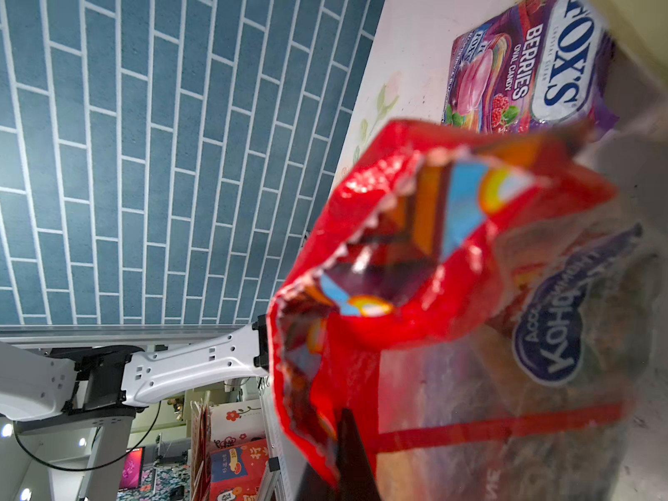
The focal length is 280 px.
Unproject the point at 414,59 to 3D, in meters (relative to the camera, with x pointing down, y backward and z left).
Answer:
(-0.250, -0.405, -0.114)

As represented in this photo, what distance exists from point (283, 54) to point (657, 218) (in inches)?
21.07

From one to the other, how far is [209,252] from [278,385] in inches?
24.25

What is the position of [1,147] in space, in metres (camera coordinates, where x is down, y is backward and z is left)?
(-0.144, -0.419, 0.497)

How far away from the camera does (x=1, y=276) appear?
1.617 ft

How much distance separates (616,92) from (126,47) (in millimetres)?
582

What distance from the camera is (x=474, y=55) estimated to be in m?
0.276

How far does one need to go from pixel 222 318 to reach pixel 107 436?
0.322 metres

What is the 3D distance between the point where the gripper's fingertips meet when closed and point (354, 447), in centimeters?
2.2

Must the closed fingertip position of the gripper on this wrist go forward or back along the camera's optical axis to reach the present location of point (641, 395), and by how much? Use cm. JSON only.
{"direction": "forward", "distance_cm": 7.8}

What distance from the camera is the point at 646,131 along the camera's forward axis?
18.7cm

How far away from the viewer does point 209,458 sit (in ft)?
2.549

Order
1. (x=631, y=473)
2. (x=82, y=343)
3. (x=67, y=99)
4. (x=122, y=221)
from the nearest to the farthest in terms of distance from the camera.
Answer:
(x=631, y=473)
(x=67, y=99)
(x=122, y=221)
(x=82, y=343)

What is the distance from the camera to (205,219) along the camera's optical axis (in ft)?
1.936

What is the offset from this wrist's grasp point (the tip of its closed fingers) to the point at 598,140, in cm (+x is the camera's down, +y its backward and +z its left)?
(-12.8, -11.4, -19.2)

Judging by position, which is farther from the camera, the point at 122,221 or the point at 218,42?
the point at 122,221

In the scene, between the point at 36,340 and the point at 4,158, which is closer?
the point at 4,158

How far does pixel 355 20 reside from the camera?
526mm

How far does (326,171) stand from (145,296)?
0.481 m

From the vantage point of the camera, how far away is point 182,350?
37.1 cm

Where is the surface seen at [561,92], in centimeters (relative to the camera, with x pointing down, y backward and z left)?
(-10.5, -20.7, -16.3)

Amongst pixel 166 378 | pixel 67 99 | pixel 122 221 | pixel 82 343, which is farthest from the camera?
pixel 82 343

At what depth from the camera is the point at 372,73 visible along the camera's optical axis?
19.67 inches

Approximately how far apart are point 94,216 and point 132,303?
0.198 metres

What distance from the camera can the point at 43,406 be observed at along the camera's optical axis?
320mm

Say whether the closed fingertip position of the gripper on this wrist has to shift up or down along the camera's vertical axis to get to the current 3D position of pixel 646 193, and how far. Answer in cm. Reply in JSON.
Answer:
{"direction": "up", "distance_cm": 8.8}

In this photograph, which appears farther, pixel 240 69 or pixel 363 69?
pixel 363 69
